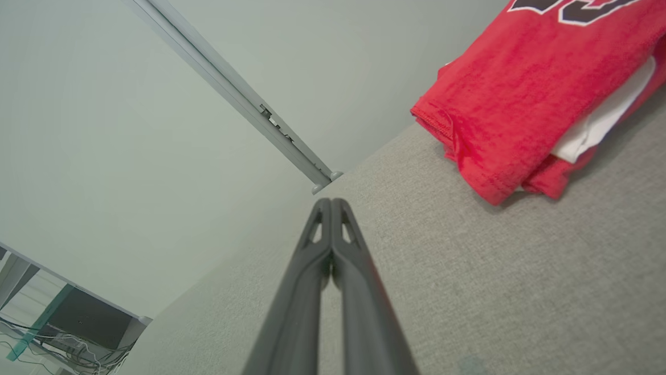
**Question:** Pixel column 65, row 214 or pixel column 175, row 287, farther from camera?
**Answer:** The more distant is pixel column 175, row 287.

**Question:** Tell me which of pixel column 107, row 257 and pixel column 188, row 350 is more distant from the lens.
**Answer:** Probably pixel column 107, row 257.

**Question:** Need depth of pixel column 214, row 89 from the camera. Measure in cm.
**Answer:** Somewhere near 67.4cm.

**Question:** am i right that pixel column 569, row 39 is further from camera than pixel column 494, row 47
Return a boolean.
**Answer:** false

